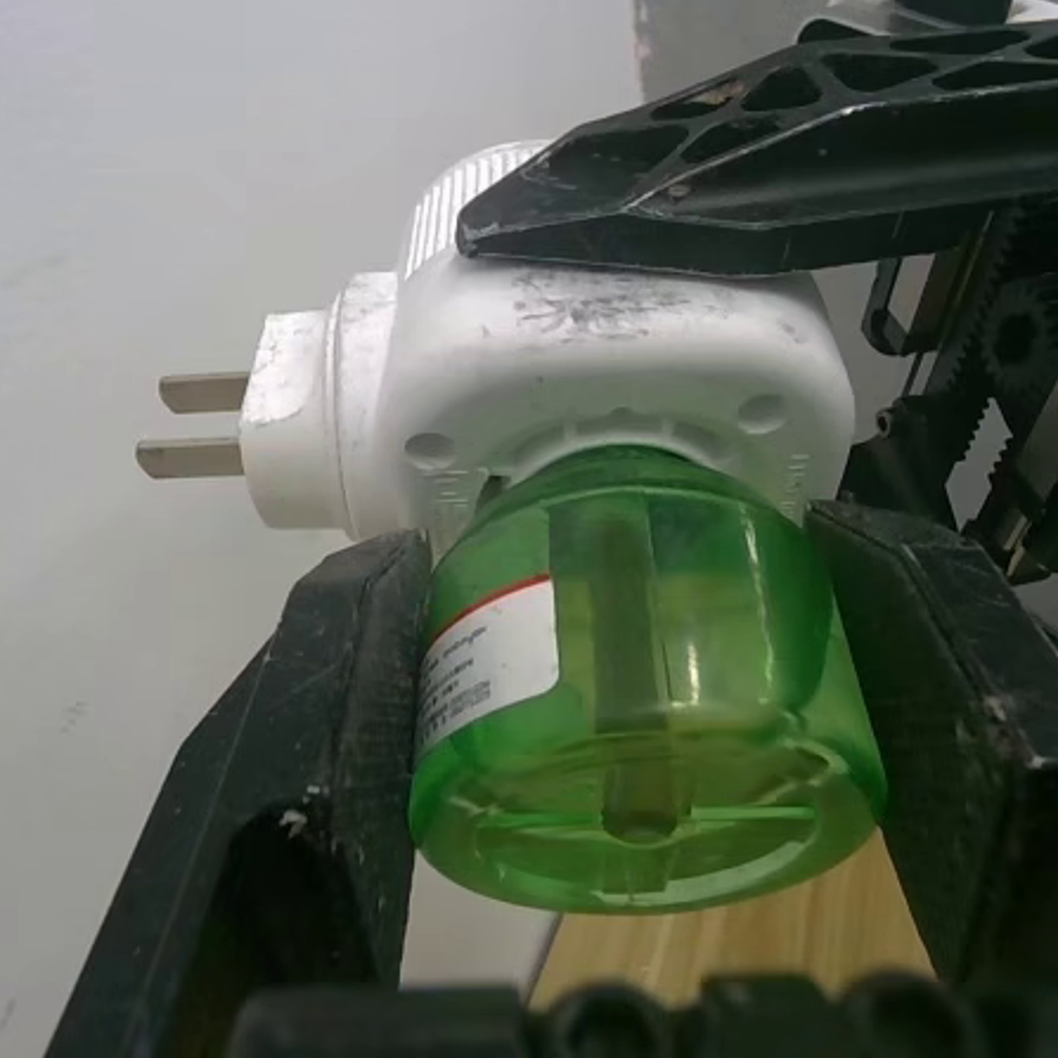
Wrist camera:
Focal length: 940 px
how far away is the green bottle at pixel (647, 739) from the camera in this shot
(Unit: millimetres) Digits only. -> 70
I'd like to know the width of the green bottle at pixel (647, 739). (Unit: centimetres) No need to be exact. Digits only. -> 4
